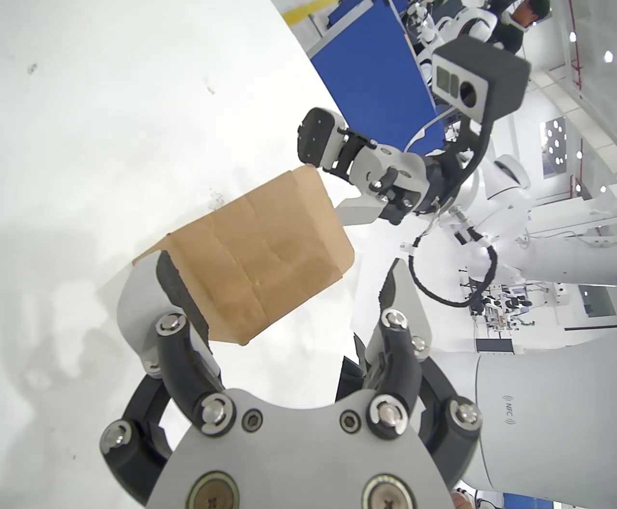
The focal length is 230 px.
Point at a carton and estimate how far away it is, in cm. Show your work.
Position in the image: (261, 261)
Endpoints: (219, 208), (278, 320)
Apparent size = sqrt((278 - 219)^2 + (320 - 208)^2) = 127 px
Actual size: about 7.5 cm
Distance = focal length * actual size / apparent size = 230 * 7.5 / 127 = 13.6 cm
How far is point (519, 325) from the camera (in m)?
5.544
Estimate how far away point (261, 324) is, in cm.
14.0
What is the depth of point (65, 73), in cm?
15.5
